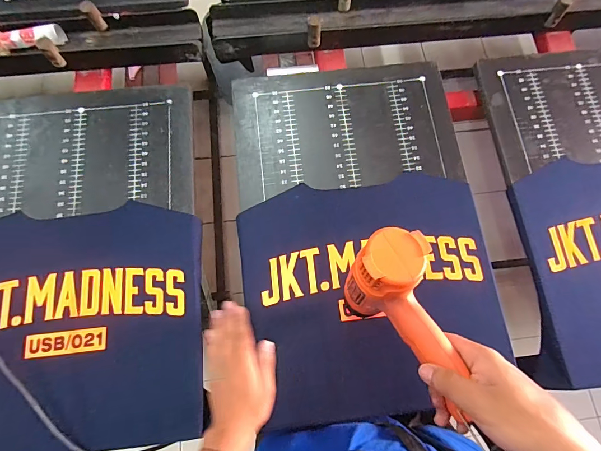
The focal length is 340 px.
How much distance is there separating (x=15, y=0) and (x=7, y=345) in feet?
2.227

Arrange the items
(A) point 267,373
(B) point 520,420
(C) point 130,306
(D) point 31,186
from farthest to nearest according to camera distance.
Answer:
1. (D) point 31,186
2. (C) point 130,306
3. (A) point 267,373
4. (B) point 520,420

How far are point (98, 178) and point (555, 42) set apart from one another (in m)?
0.970

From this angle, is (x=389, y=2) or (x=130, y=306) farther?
(x=389, y=2)

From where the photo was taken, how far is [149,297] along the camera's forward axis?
0.550 metres

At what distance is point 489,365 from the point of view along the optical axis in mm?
294

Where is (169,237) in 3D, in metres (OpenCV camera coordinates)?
(-0.215, 0.019, 0.574)

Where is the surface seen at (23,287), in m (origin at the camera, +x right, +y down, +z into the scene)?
(-0.444, 0.099, 0.562)

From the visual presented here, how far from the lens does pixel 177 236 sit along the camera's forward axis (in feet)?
1.878

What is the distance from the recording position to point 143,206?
0.593 meters

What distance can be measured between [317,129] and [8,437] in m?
0.688

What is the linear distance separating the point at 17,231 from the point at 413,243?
24.71 inches

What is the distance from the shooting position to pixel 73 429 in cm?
50.4

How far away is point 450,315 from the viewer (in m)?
0.546

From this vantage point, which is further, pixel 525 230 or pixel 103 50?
pixel 103 50

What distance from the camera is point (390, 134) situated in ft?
2.044

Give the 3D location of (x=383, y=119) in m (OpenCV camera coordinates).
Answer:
(0.153, -0.197, 0.631)

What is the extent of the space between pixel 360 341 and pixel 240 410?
19.7 cm

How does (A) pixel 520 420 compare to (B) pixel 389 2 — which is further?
(B) pixel 389 2

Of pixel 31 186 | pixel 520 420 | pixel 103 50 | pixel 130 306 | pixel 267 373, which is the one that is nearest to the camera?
pixel 520 420

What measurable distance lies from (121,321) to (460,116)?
0.750 meters

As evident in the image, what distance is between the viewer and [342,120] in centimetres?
63.0

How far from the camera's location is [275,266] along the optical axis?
1.846 feet
